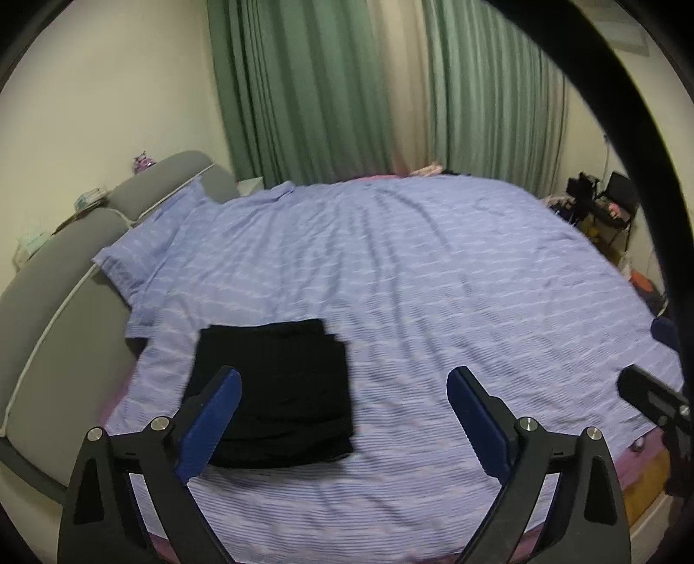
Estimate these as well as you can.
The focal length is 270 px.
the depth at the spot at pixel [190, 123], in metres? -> 1.49 metres
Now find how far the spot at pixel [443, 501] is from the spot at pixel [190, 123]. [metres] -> 2.45 metres
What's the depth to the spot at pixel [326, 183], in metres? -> 2.32 metres
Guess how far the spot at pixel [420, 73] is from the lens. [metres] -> 1.62 metres
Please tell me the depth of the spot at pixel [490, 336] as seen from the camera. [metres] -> 0.56 metres
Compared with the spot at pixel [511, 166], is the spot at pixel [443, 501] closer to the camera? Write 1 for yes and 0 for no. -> 1
